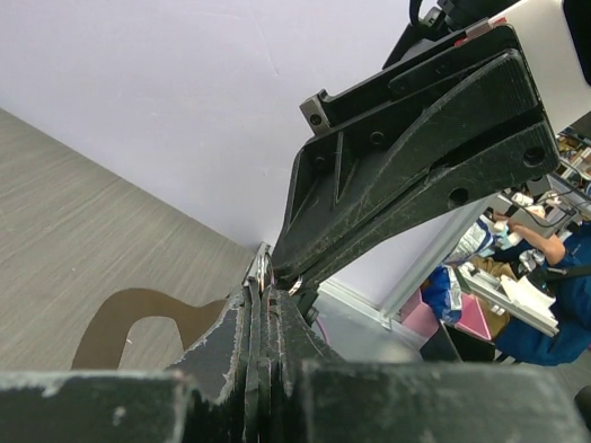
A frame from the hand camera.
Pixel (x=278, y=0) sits 72.8 cm from the camera.
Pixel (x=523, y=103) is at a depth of 17.0 cm.
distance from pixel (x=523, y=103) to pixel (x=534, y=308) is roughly 136.9 cm
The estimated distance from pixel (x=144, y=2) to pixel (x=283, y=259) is 74.1 cm.
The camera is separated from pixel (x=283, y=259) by 16.5 cm.
